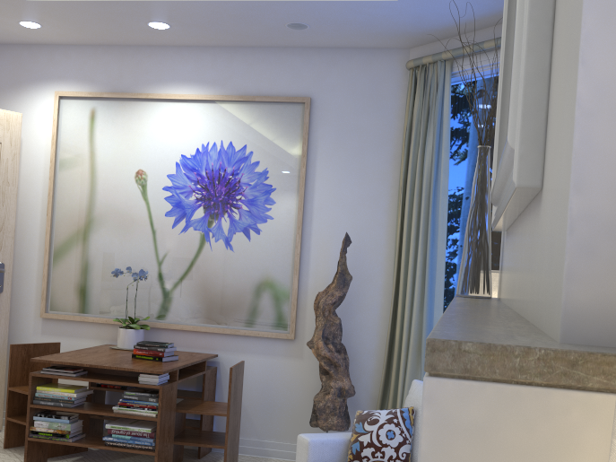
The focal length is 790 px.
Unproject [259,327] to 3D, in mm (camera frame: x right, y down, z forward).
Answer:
(-296, 592, 4822)

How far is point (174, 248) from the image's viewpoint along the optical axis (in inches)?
195

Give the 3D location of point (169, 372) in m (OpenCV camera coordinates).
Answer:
(-0.74, 0.75, 4.19)

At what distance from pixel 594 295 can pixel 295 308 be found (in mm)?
4179

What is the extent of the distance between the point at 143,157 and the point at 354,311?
5.40 feet

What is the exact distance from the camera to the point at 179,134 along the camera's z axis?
4994 mm

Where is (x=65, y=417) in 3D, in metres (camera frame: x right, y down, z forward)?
(-1.27, 0.97, 4.09)

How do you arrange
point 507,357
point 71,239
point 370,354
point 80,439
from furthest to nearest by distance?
point 71,239, point 370,354, point 80,439, point 507,357

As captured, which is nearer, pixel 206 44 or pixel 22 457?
pixel 22 457

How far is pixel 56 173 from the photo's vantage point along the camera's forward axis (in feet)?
16.9

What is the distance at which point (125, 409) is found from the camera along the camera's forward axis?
4034 mm

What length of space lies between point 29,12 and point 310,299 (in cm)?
229

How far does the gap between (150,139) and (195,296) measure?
3.38ft

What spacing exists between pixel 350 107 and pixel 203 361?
175 centimetres

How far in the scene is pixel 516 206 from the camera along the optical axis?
110cm

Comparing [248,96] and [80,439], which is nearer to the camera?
[80,439]

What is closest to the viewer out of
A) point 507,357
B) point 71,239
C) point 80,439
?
point 507,357

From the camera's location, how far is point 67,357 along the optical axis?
4.27m

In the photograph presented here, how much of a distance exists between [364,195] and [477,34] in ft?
3.62

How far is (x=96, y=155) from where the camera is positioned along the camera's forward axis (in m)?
5.10

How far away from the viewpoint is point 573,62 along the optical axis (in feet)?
2.18

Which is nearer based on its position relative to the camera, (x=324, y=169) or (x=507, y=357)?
(x=507, y=357)

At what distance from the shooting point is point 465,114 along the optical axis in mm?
4435
